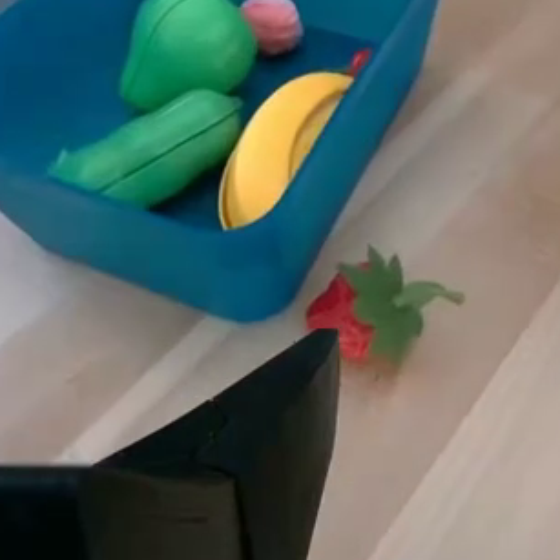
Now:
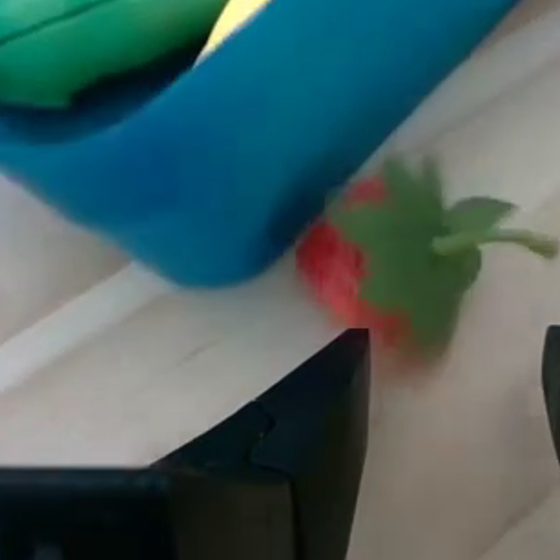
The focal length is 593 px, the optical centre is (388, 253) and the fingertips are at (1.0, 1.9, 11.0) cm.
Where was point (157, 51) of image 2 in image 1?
[187, 181]
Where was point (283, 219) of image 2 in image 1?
[301, 268]
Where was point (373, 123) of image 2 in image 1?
[337, 202]
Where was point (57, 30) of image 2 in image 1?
[129, 181]
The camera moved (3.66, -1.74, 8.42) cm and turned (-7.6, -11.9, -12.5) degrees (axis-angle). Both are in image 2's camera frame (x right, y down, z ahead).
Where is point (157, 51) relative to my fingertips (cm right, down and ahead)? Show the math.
In image 1: (187, 181)
Lens distortion: small
With the camera's turn undone = (187, 181) rotated by (7.6, 11.9, 12.5) degrees = (341, 76)
Shift in x = 341 − 157 = 184 px
Pixels from centre = 341 − 388 = -47 px
Depth = (focal length × move right − pixels from centre × move ahead) ÷ shift = (593 × 3.66 − (-47) × 8.42) ÷ 184 = (2170.38 − (-395.74)) ÷ 184 = 2566.12 ÷ 184 = 13.9 cm
Right of the camera = (x − centre x) × depth ÷ focal length = (157 − 388) × 13.9 ÷ 593 = -5.4 cm
Down from the camera = (y − centre y) × depth ÷ focal length = (51 − 253) × 13.9 ÷ 593 = -4.7 cm
From the fingertips = (right, down, depth) − fingertips = (-5.4, -4.7, 13.9) − (1.0, 1.9, 11.0) = (-6.4, -6.6, 2.9) cm
Between the fingers? no
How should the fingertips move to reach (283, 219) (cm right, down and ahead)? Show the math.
In image 1: (301, 268)
Lens distortion: small
With the camera's turn undone = (301, 268) rotated by (7.6, 11.9, 12.5) degrees = (431, 184)
Shift in x = 431 − 283 = 148 px
Pixels from centre = 431 − 388 = 43 px
Depth = (focal length × move right − pixels from centre × move ahead) ÷ shift = (593 × 3.66 − 43 × 8.42) ÷ 148 = (2170.38 − 362.06) ÷ 148 = 1808.32 ÷ 148 = 12.2 cm
Right of the camera = (x − centre x) × depth ÷ focal length = (283 − 388) × 12.2 ÷ 593 = -2.2 cm
Down from the camera = (y − centre y) × depth ÷ focal length = (219 − 253) × 12.2 ÷ 593 = -0.7 cm
From the fingertips = (right, down, depth) − fingertips = (-2.2, -0.7, 12.2) − (1.0, 1.9, 11.0) = (-3.2, -2.6, 1.2) cm
Between the fingers? no
